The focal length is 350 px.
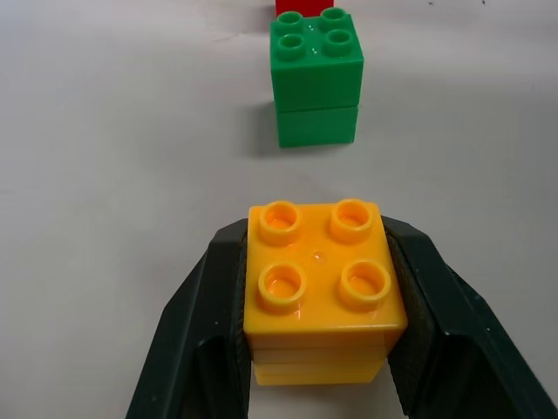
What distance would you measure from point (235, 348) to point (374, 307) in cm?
2.8

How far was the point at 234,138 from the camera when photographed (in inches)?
5.47

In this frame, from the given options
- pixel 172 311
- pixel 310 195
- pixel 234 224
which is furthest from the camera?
pixel 310 195

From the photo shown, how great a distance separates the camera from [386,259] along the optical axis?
77 millimetres

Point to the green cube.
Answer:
[316,73]

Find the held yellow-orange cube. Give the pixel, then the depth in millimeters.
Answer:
(318,289), 71 millimeters

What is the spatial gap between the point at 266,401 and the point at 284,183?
7.1 cm

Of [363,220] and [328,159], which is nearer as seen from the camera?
[363,220]

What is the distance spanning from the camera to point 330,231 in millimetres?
82

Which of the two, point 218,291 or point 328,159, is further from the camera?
point 328,159

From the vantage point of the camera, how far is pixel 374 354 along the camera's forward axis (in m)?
0.075

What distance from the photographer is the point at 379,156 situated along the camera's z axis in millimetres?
128

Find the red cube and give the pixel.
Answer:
[301, 8]

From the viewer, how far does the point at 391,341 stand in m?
0.070

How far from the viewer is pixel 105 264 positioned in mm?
110

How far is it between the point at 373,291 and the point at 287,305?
0.72 inches

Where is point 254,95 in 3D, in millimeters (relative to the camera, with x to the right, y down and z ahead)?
(-11, -51, 152)

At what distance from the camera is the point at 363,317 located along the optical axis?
67 millimetres

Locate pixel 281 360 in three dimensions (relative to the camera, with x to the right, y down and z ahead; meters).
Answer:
(0.000, 0.033, 0.076)
